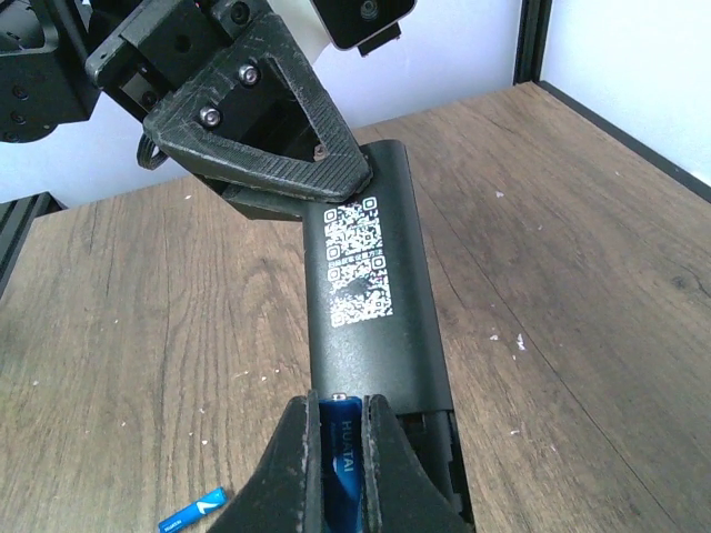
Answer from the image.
- From the blue battery at (339, 461), how far is the point at (410, 189)?
- About 0.087 m, straight-line.
- From the point at (153, 44), how far is the point at (304, 333)?
- About 0.256 m, straight-line.
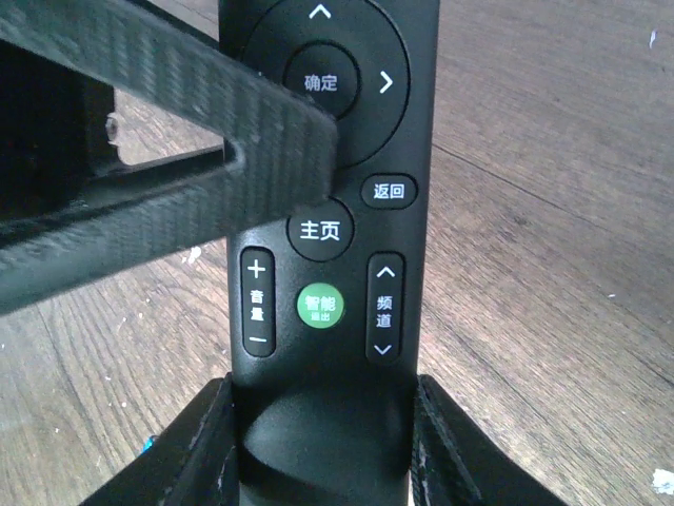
- From the point at (301, 90), how far is the remote control at (316, 443)?
- About 0.067 m, straight-line.
- From the point at (240, 120), how far is the point at (455, 128)?
- About 0.187 m, straight-line.
